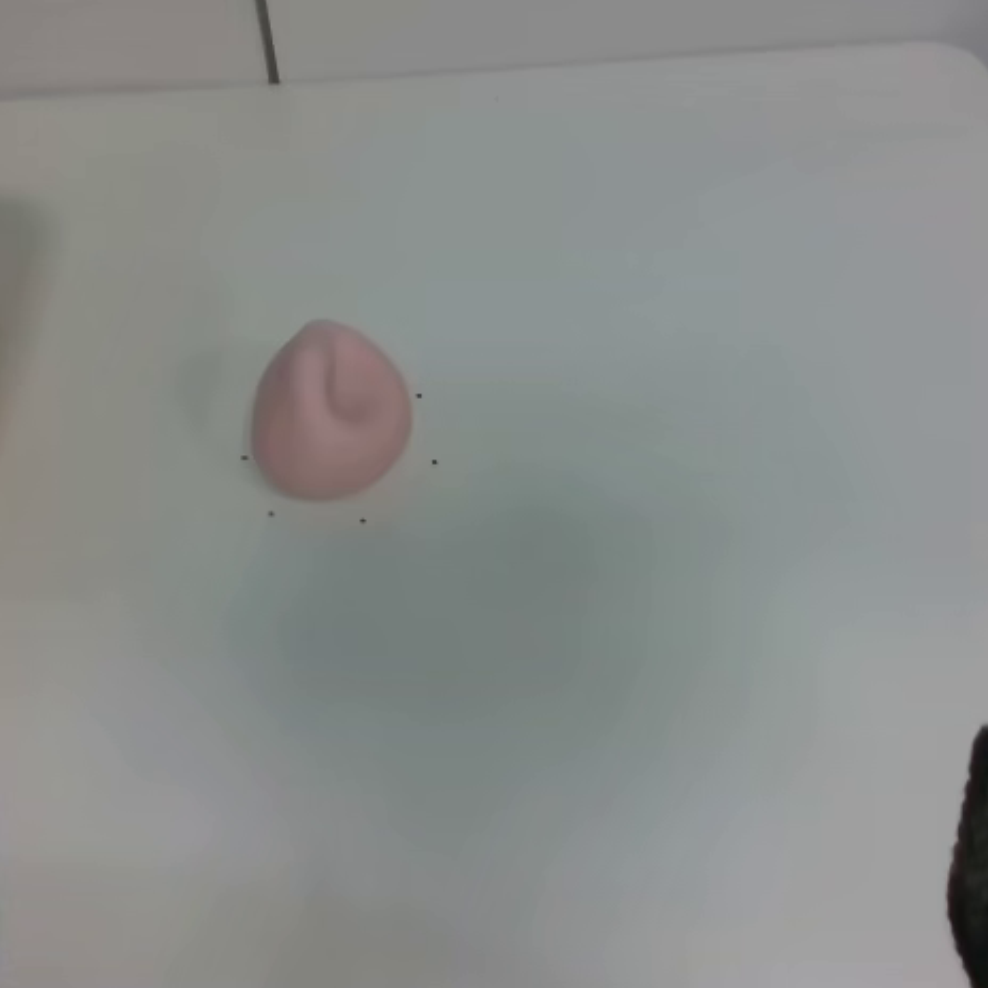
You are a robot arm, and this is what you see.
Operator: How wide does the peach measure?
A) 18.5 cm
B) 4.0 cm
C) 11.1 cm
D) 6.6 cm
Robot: D
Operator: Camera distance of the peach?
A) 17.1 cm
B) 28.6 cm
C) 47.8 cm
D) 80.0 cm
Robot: C
